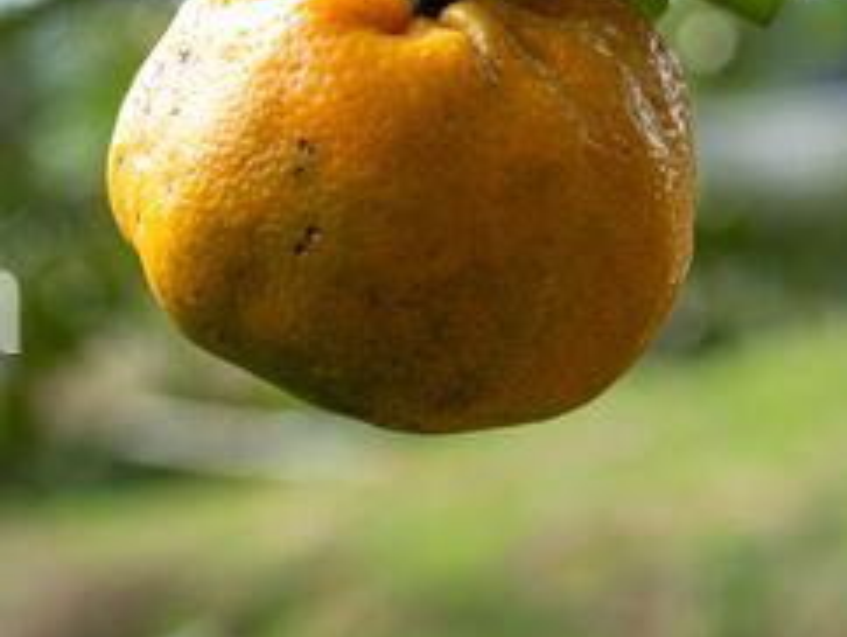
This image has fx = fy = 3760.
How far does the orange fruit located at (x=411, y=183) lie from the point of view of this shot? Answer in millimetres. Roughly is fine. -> Around 475 mm
